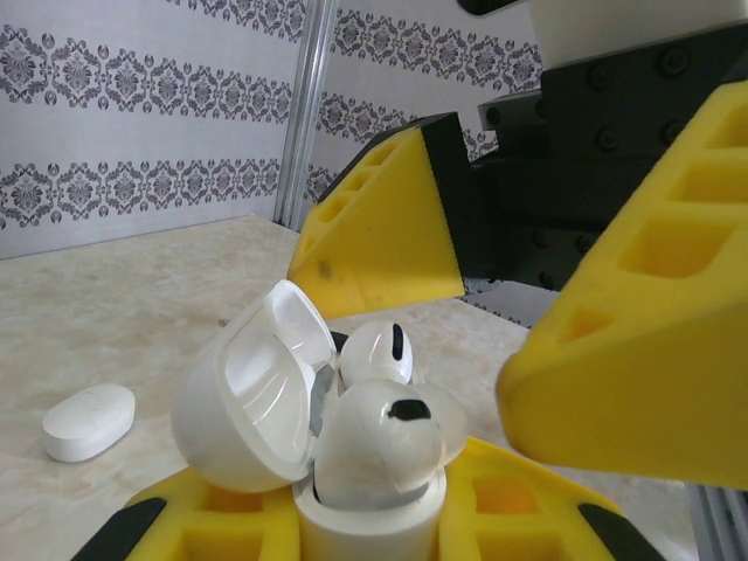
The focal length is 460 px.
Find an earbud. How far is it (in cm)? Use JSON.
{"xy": [378, 351], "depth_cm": 9.1}
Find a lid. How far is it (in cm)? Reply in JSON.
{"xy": [240, 411], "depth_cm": 5.5}
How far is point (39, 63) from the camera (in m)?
0.469
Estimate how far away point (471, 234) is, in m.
0.154
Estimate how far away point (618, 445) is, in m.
0.058
